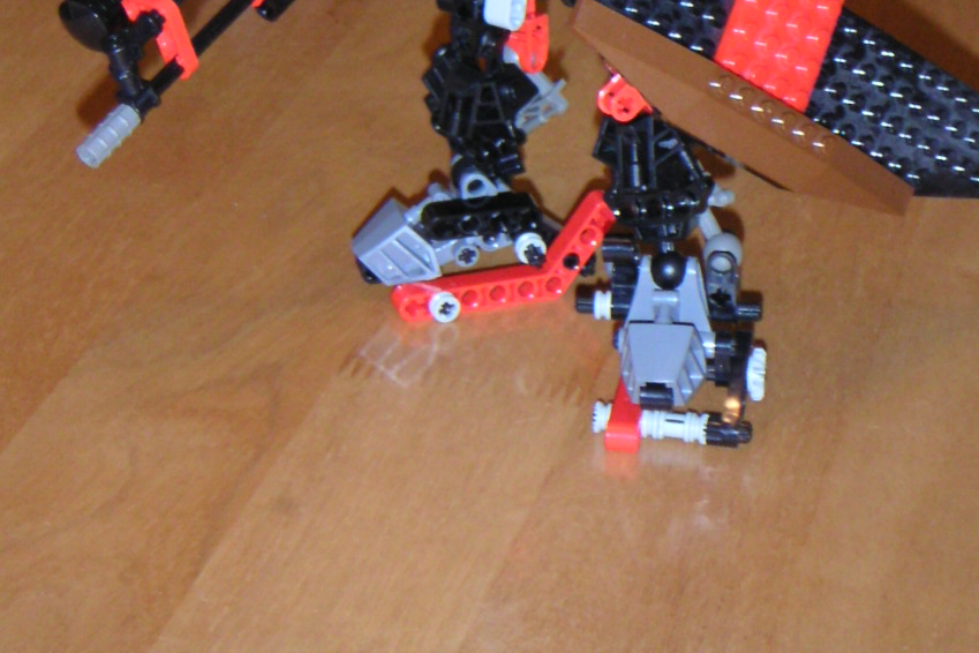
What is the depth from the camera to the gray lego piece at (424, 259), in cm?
90.0
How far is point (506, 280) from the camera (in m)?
0.892
